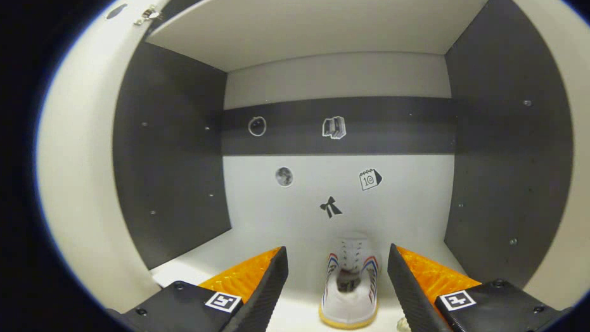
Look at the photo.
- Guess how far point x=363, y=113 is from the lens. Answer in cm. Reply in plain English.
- The depth of point x=363, y=113 is 34.2cm.
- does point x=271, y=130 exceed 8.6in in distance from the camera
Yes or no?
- yes
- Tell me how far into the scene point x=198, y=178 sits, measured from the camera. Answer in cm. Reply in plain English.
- The range from the camera to point x=198, y=178 is 38.3cm.
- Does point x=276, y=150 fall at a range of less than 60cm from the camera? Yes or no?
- yes
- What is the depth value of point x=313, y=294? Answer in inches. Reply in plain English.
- Point x=313, y=294 appears at a camera distance of 8.9in.
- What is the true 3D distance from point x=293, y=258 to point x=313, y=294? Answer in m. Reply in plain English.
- From point x=293, y=258 to point x=313, y=294 it is 0.122m.
